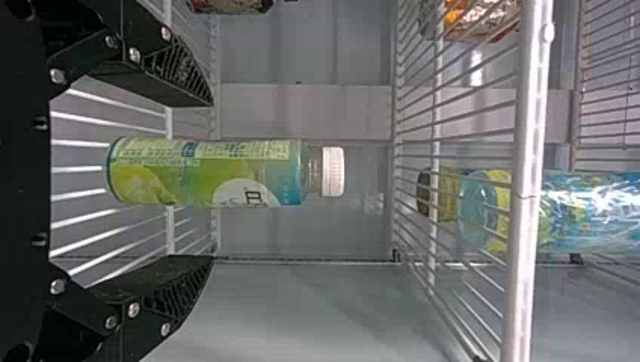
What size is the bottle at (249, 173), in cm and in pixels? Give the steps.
True size ≈ 17.7 cm
Edges: (107, 171), (343, 175)
Size in pixels = √((343 - 107)² + (175 - 171)²) = 236 px
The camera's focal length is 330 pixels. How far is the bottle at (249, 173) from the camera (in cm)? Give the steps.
Depth = focal length × true size / size in pixels = 330 × 17.7 / 236 = 24.8 cm
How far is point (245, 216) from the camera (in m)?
0.525
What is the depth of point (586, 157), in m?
0.497
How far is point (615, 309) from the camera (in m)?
0.362
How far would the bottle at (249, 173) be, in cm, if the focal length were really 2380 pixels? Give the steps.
Depth = focal length × true size / size in pixels = 2380 × 17.7 / 236 = 178.5 cm
